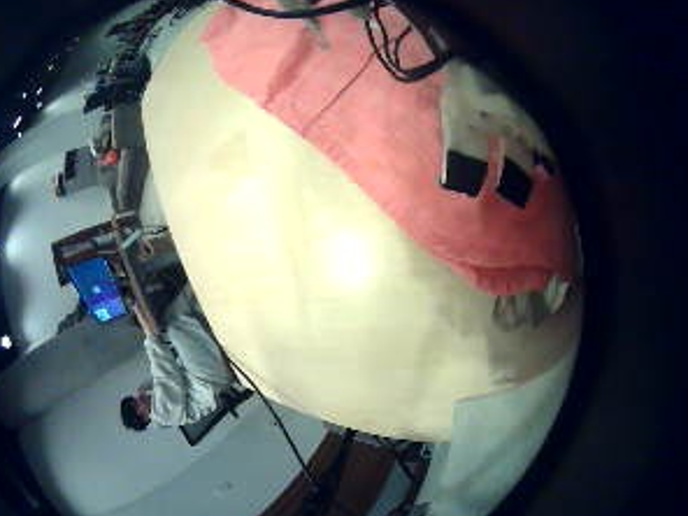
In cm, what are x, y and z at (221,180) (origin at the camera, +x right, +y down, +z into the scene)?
(-11.4, -8.6, 14.2)

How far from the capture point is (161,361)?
0.47m

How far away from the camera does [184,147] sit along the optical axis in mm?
144

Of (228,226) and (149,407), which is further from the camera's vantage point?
(149,407)

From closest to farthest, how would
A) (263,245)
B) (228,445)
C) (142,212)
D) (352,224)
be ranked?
(352,224), (263,245), (228,445), (142,212)

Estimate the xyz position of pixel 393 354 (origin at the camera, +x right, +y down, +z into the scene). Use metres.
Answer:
(0.045, 0.074, 0.133)

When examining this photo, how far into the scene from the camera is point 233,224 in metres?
0.15

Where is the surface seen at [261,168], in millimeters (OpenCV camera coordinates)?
(-61, -77, 127)

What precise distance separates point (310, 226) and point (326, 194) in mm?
26

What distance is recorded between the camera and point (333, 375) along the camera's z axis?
162 mm

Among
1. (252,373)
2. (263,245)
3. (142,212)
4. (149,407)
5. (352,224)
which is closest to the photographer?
(352,224)

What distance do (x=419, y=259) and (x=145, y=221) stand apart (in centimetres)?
420.4

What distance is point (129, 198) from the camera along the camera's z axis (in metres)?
1.51

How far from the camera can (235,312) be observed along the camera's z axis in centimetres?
19.5

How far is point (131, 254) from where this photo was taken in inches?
17.63

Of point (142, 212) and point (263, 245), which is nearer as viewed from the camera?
point (263, 245)

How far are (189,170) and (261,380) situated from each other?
13.69 inches

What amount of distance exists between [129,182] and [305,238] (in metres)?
3.69

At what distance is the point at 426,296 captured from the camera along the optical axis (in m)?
0.12

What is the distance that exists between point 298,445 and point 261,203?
69.41 inches

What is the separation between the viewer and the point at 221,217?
0.512 ft

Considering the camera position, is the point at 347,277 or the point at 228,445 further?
the point at 228,445

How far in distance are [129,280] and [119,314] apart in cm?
117.5
